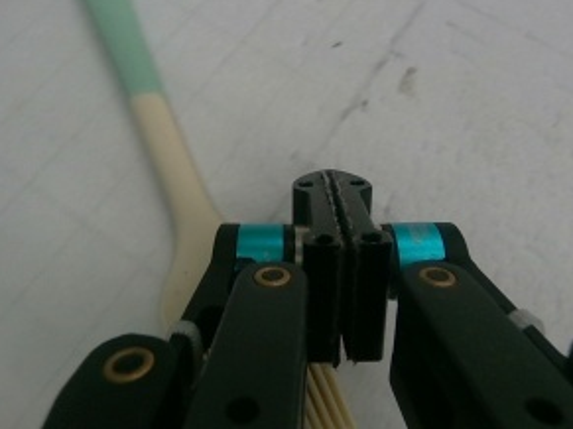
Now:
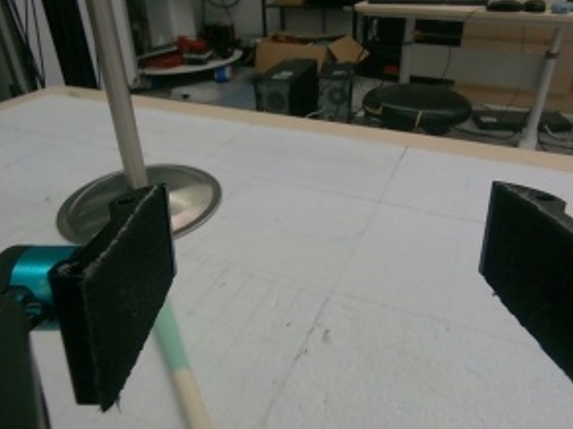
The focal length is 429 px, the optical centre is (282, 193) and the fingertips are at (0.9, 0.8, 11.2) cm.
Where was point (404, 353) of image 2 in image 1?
[555, 141]
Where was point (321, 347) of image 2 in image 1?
[396, 101]
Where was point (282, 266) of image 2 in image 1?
out of view
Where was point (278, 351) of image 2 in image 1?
[311, 95]
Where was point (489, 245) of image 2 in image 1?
out of view
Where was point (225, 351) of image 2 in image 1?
[207, 77]
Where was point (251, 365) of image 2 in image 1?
[254, 112]
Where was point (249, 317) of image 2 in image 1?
[263, 15]
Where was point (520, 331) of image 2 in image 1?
out of view
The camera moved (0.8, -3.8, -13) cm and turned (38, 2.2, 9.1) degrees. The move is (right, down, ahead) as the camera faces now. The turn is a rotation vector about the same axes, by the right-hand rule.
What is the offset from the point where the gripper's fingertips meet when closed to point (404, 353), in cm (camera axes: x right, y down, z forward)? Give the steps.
Same point in image 1: (555, 141)
Lens distortion: small
Without the rotation = (555, 141) rotated by (-38, -2.2, -9.1) degrees = (574, 397)
Disparity in x = 574 - 404 = 170 px
Pixels from centre = 574 - 282 = 292 px
Depth = (focal length × move right - pixels from centre × move ahead) / disparity = (429 × 0.8 - 292 × (-13)) / 170 = (343.2 - (-3796)) / 170 = 4139.2 / 170 = 24.3 cm
Right of the camera = (x - centre x) × depth / focal length = (404 - 282) × 24.3 / 429 = 6.9 cm
Down from the camera = (y - centre y) × depth / focal length = (353 - 193) × 24.3 / 429 = 9.1 cm
Offset = (right, down, depth) - fingertips = (6.9, 9.1, 24.3) - (0.9, 0.8, 11.2) = (6.0, 8.3, 13.1) cm
Is that point where the fingertips would close? no
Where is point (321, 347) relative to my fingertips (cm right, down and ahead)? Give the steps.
Same point in image 1: (396, 101)
Lens distortion: small
Without the rotation = (396, 101) rotated by (-38, -2.2, -9.1) degrees = (393, 381)
Disparity in x = 393 - 321 = 72 px
Pixels from centre = 393 - 282 = 111 px
Depth = (focal length × move right - pixels from centre × move ahead) / disparity = (429 × 0.8 - 111 × (-13)) / 72 = (343.2 - (-1443)) / 72 = 1786.2 / 72 = 24.8 cm
Right of the camera = (x - centre x) × depth / focal length = (321 - 282) × 24.8 / 429 = 2.3 cm
Down from the camera = (y - centre y) × depth / focal length = (347 - 193) × 24.8 / 429 = 8.9 cm
Offset = (right, down, depth) - fingertips = (2.3, 8.9, 24.8) - (0.9, 0.8, 11.2) = (1.4, 8.1, 13.6) cm
Is that point where the fingertips would close? no
